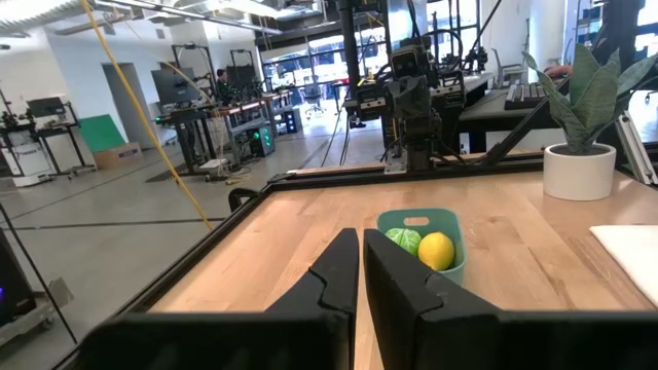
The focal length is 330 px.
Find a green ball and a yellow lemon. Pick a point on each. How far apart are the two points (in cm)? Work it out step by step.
Green ball: at (405, 236), depth: about 43.8 cm
Yellow lemon: at (437, 248), depth: about 40.4 cm
Gap in the image plane: about 3.2 cm
Depth gap = 43.8 - 40.4 = 3.4 cm
Total distance = sqrt(gap in the image plane^2 + depth gap^2) = sqrt(3.2^2 + 3.4^2) = 4.7 cm
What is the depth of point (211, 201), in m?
3.673
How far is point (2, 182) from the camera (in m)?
5.733
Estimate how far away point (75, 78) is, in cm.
557.0
